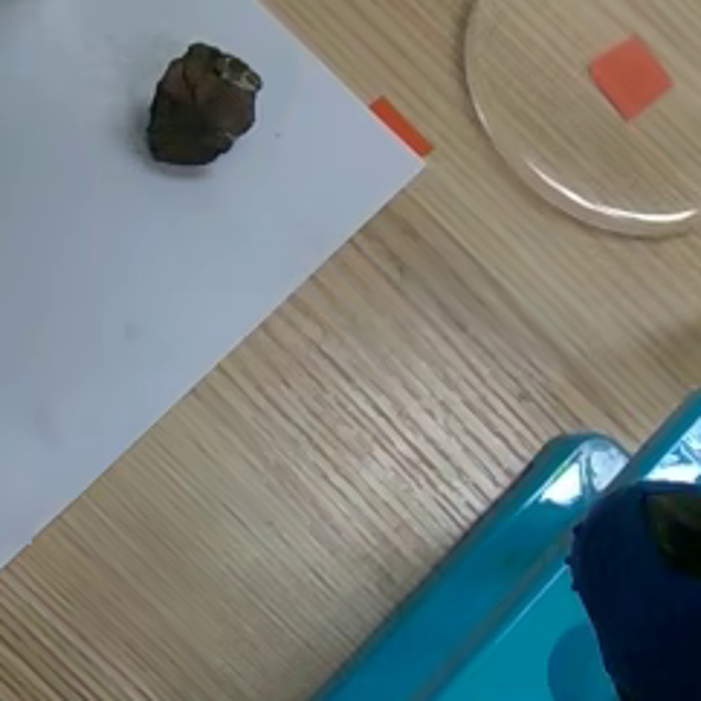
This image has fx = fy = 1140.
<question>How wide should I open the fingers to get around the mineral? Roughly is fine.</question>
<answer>24 millimetres, roughly.</answer>
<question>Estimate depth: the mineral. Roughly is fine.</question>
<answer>The mineral sits about 264 millimetres away.</answer>
